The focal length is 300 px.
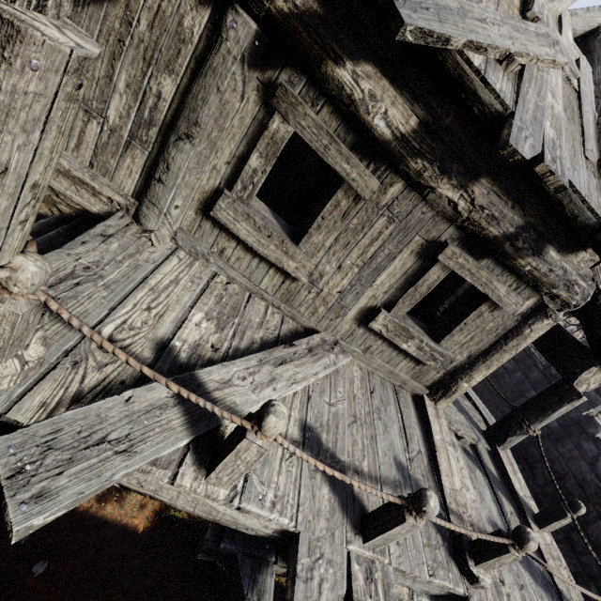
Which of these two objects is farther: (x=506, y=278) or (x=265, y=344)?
(x=506, y=278)

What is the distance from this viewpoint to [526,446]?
9.67m

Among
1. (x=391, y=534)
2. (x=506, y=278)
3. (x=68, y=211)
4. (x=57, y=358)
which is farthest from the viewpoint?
(x=506, y=278)

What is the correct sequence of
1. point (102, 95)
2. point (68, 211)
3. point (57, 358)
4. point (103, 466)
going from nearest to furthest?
point (103, 466)
point (57, 358)
point (102, 95)
point (68, 211)

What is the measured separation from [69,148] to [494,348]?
5649mm

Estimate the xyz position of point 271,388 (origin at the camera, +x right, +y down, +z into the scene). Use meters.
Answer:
(-0.28, 0.85, 2.92)

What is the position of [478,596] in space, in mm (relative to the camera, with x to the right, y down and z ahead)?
(1778, 2960, 3002)

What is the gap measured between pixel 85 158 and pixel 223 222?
149 cm

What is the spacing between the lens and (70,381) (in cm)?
197

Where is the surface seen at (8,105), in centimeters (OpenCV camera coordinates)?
(-100, -67, 103)

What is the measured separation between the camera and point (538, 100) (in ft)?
9.17

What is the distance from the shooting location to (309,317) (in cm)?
408

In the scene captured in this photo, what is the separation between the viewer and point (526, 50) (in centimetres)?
271

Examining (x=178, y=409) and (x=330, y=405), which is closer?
(x=178, y=409)

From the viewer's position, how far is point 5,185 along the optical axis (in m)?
1.18

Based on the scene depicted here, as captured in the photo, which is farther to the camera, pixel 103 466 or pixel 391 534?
pixel 391 534

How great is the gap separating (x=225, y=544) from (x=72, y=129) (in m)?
4.02

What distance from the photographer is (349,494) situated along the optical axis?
2.82 meters

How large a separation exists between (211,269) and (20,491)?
102 inches

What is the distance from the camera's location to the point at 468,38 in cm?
226

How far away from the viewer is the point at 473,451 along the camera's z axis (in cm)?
531

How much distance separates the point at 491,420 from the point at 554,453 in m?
4.53

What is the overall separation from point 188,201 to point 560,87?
4380 mm
